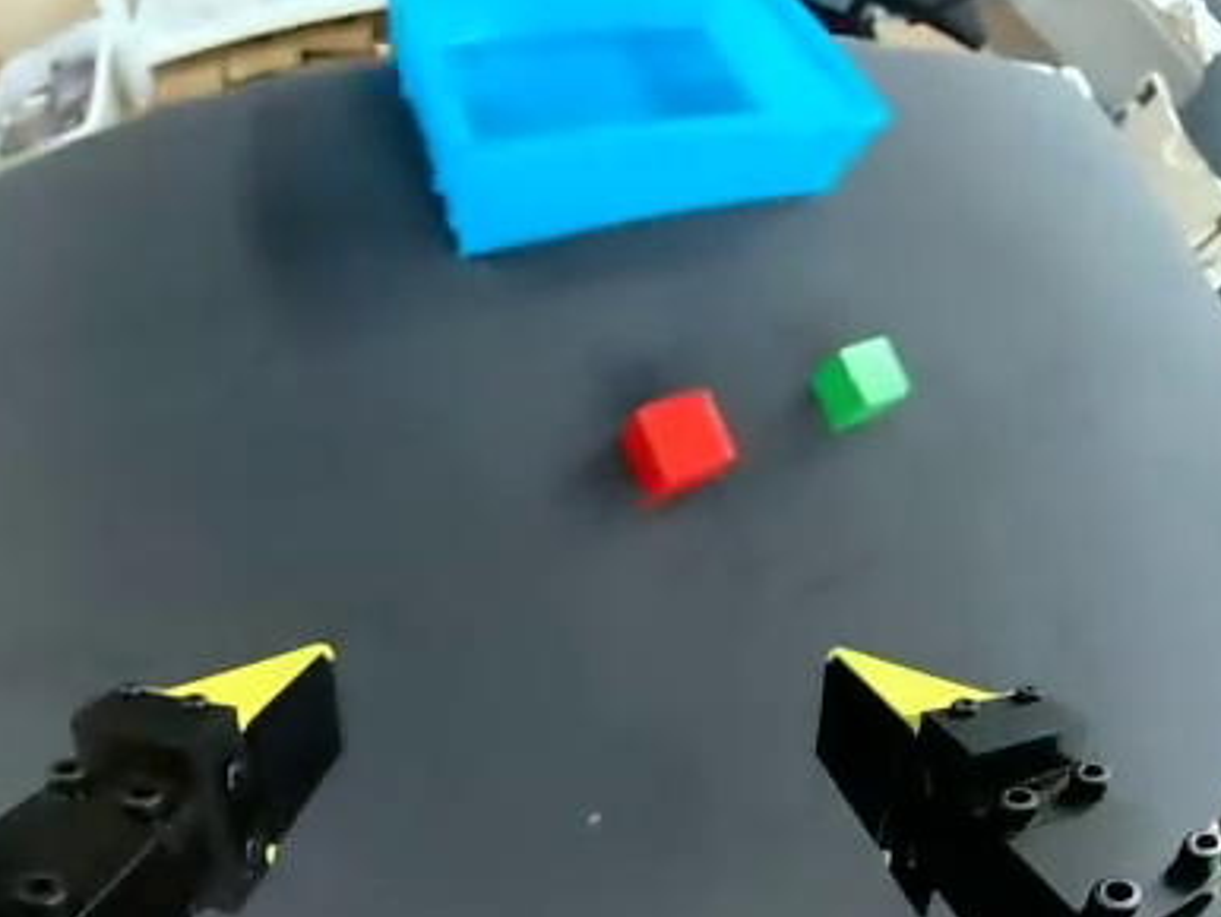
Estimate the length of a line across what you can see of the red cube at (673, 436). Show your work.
Real size: about 3.6 cm
Edge pixels: (658, 399), (694, 487)
Size in pixels = sqrt((694 - 658)^2 + (487 - 399)^2) = 95 px
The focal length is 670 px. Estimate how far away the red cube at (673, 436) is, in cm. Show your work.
Distance = focal length * real size / size in pixels = 670 * 3.6 / 95 = 25.4 cm
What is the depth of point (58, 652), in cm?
19.2
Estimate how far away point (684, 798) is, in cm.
22.6
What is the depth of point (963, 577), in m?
0.284
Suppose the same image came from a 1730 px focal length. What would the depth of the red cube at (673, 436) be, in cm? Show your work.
Distance = focal length * real size / size in pixels = 1730 * 3.6 / 95 = 65.6 cm
